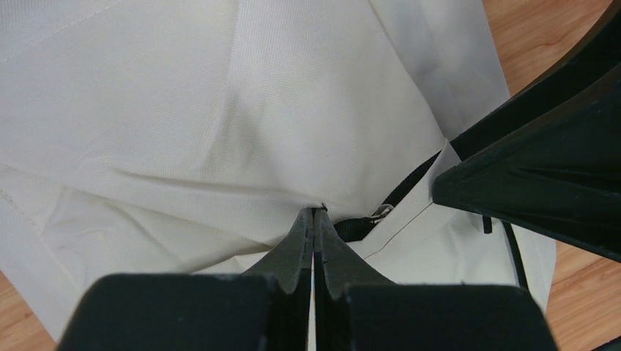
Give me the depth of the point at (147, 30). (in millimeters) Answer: roughly 178 millimeters
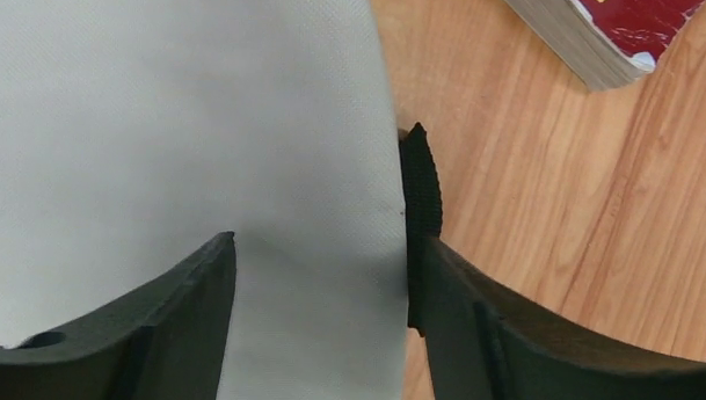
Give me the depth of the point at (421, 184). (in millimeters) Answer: roughly 163 millimeters
